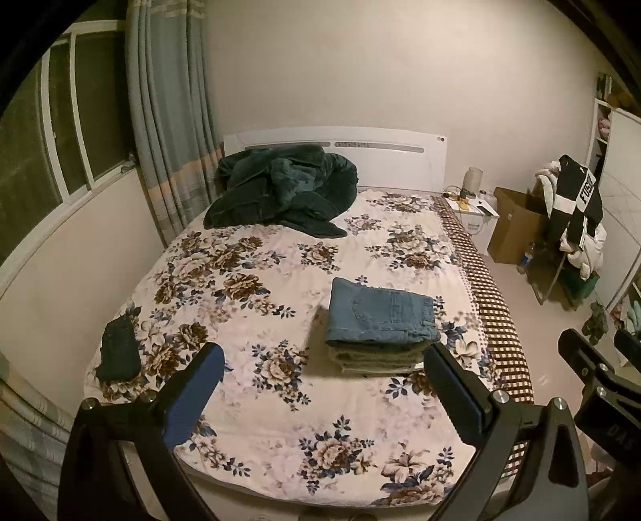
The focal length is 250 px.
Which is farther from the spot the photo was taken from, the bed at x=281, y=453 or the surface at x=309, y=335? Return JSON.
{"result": "surface at x=309, y=335"}
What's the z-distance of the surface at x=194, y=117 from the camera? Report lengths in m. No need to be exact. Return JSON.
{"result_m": 1.6}
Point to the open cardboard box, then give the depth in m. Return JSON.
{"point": [517, 226], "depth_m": 1.8}
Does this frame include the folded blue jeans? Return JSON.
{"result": true}
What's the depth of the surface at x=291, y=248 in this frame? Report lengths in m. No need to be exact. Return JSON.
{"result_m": 1.4}
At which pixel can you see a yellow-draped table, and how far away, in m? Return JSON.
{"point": null, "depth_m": null}
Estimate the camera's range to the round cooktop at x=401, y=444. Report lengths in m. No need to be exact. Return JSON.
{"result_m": null}
